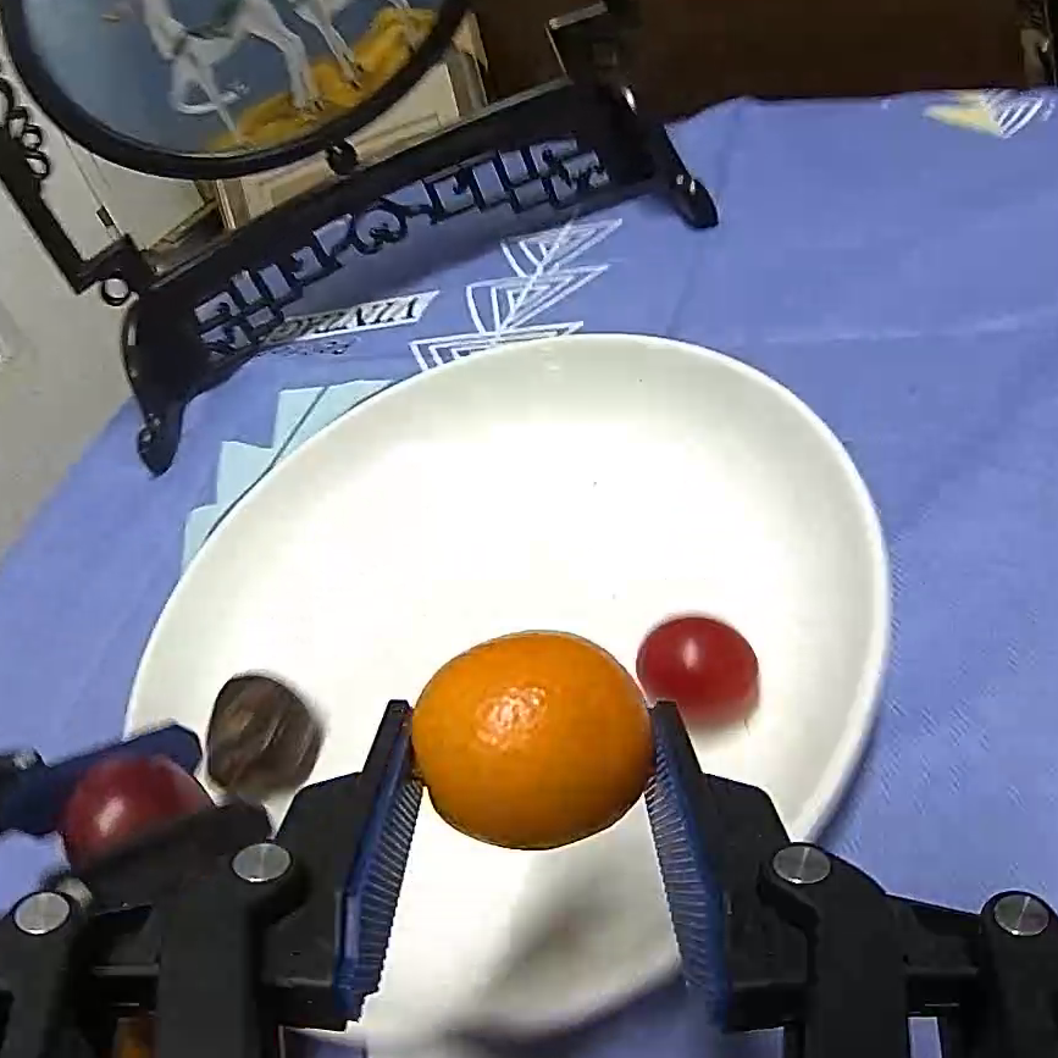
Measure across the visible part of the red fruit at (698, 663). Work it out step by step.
True size ≈ 2.7 cm
Edges: (698, 615), (698, 721)
Size in the image = 721 - 615 = 106 px
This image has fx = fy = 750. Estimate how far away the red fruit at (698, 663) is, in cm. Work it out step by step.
Depth = focal length · true size / size in the image = 750 · 2.7 / 106 = 19.1 cm
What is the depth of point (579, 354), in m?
0.29
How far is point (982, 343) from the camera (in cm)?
26.5
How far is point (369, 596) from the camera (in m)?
0.28
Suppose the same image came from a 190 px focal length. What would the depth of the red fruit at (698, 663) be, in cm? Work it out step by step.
Depth = focal length · true size / size in the image = 190 · 2.7 / 106 = 4.8 cm
